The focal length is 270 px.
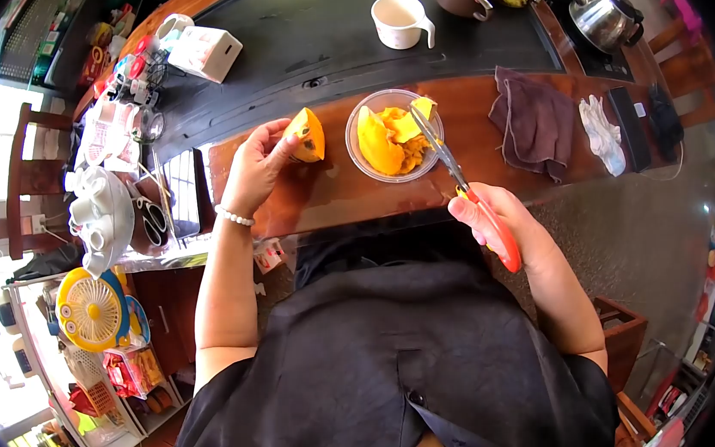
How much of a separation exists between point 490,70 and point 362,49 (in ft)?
0.69

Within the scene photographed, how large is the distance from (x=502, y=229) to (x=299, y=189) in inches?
12.74

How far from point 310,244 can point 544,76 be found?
0.55m

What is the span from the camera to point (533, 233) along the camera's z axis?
0.723 feet

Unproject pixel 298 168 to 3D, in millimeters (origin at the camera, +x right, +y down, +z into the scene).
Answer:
(-97, -92, 426)

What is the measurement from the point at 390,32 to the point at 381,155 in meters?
0.19

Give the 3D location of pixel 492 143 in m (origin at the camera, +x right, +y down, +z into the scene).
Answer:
(0.191, -0.113, 0.327)

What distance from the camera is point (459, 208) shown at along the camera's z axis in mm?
239

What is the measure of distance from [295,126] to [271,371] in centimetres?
28.9

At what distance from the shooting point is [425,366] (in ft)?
0.60

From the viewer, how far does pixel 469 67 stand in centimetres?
33.7

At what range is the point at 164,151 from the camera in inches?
17.21

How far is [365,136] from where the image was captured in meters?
0.31

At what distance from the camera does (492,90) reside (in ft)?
1.05

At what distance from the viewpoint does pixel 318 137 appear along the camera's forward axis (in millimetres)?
345

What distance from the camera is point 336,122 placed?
1.188 feet

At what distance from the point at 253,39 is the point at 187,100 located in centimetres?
19.0

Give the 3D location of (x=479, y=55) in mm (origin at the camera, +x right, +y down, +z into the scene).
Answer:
(205, -276, 338)
